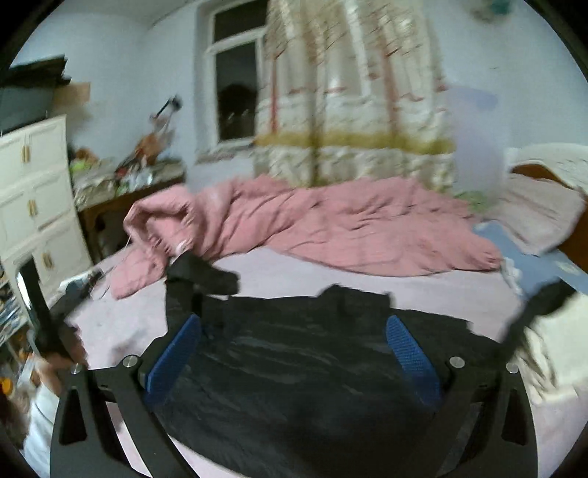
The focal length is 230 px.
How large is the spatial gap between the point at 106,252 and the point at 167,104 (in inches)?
49.54

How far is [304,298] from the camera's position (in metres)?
0.508

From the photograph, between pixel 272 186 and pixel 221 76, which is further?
pixel 221 76

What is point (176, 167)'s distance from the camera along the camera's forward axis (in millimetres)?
1558

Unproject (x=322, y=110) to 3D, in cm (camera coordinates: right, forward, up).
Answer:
(16.5, 111.1, 78.1)

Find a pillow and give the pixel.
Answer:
[540,213]

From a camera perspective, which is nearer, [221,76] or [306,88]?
[306,88]

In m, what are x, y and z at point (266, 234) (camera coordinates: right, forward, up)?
(-0.093, 0.790, 0.048)

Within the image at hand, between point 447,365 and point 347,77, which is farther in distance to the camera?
point 347,77

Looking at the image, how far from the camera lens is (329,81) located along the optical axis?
100.4 cm

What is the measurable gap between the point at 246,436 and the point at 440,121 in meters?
1.475

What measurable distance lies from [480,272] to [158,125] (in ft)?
7.004

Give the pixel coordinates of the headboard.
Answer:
(551, 161)

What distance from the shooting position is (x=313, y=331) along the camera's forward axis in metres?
0.416

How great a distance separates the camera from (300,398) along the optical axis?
0.274 m

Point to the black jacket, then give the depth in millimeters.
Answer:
(294, 367), 333 millimeters

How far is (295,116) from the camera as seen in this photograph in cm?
108.9

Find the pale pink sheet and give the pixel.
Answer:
[279, 268]

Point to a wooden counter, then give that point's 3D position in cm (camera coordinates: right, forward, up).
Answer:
(121, 198), at (-109.4, 111.2, 31.4)

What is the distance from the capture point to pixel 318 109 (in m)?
1.115

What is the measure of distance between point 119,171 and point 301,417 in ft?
5.810

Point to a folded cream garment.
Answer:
(558, 353)

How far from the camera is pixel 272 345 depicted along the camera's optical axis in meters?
0.388
